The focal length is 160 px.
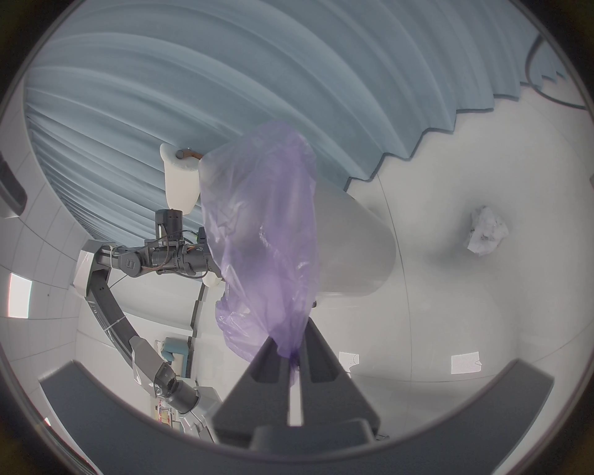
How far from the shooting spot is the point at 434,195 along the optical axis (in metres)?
0.410

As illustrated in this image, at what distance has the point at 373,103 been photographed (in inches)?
14.88

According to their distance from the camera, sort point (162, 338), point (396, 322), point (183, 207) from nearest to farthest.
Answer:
point (396, 322), point (183, 207), point (162, 338)

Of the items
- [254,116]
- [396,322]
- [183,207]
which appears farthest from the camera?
[183,207]

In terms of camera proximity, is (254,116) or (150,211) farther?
(150,211)

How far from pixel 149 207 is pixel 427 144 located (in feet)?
5.418

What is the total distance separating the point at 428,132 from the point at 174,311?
4599 mm

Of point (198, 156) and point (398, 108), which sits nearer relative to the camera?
point (398, 108)

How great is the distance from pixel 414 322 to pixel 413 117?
66.9cm

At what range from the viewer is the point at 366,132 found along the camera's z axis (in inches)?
20.28

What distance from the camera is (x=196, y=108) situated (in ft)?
1.307

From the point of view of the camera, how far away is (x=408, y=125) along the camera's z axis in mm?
421

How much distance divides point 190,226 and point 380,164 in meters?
1.274

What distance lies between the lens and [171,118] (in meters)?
0.452

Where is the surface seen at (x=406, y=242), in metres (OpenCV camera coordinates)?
(0.350, 0.013, 0.447)

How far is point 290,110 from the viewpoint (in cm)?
42.0

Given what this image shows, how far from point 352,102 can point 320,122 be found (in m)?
0.139

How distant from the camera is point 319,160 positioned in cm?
64.9

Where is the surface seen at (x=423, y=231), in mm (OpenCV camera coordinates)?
(392, -22, 414)

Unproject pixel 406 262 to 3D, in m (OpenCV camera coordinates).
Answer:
(0.334, 0.072, 0.427)

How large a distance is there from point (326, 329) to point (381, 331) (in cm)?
21.2

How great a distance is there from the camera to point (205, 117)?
17.10 inches
